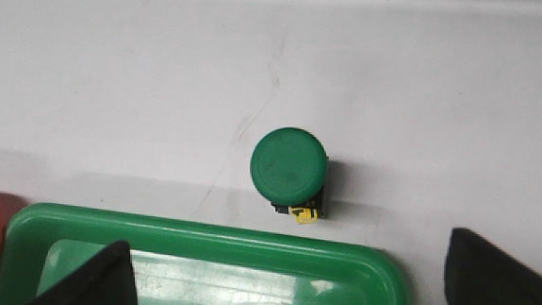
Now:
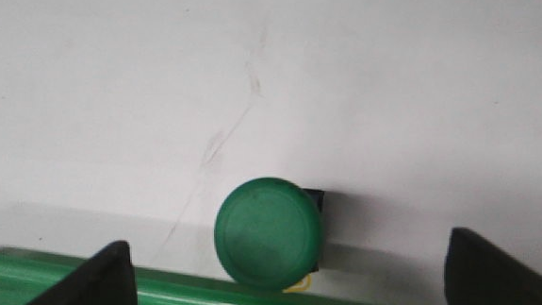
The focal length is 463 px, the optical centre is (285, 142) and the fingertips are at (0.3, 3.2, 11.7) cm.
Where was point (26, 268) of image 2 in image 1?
[96, 214]
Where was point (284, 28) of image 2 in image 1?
[298, 40]
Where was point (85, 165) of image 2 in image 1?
[139, 143]
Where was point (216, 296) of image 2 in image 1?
[241, 233]
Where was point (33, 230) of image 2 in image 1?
[98, 193]
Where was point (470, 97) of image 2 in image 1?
[443, 91]
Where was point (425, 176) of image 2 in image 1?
[409, 150]
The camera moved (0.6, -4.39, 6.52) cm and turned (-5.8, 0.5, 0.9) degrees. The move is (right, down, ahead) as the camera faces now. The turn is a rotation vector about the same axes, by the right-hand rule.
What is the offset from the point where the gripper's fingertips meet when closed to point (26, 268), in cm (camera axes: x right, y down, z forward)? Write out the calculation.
Match in image 1: (96, 214)
Lens distortion: small
Corrected for the turn = (96, 214) rotated by (5.8, -0.5, -0.9) degrees = (94, 170)
Shift in y = 170 − 268 = -98 px
Pixels from centre = 170 − 142 = 28 px
Depth = (focal length × move down − pixels from centre × move ahead) / shift = (463 × (-4.39) − 28 × 6.52) / (-98) = (-2032.57 − 182.56) / (-98) = -2215.13 / (-98) = 22.6 cm
Right of the camera ≈ -12.5 cm
Down from the camera ≈ 6.1 cm
Offset = (right, down, depth) − fingertips = (-12.5, 6.1, 22.6) − (0.3, 3.2, 11.7) = (-12.8, 2.9, 10.9) cm
Between the fingers? no
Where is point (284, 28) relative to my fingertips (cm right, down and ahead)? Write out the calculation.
Match in image 1: (298, 40)
Lens distortion: small
Corrected for the turn = (298, 40) rotated by (5.8, -0.5, -0.9) degrees = (292, -11)
Shift in y = -11 − 28 = -39 px
Pixels from centre = -11 − 142 = -153 px
Depth = (focal length × move down − pixels from centre × move ahead) / shift = (463 × (-4.39) − (-153) × 6.52) / (-39) = (-2032.57 − (-997.56)) / (-39) = -1035.01 / (-39) = 26.5 cm
Right of the camera = (x − centre x) × depth / focal length = (284 − 285) × 26.5 / 463 = -0.1 cm
Down from the camera = (y − centre y) × depth / focal length = (28 − 142) × 26.5 / 463 = -6.5 cm
Offset = (right, down, depth) − fingertips = (-0.1, -6.5, 26.5) − (0.3, 3.2, 11.7) = (-0.4, -9.7, 14.8) cm
Between the fingers? no
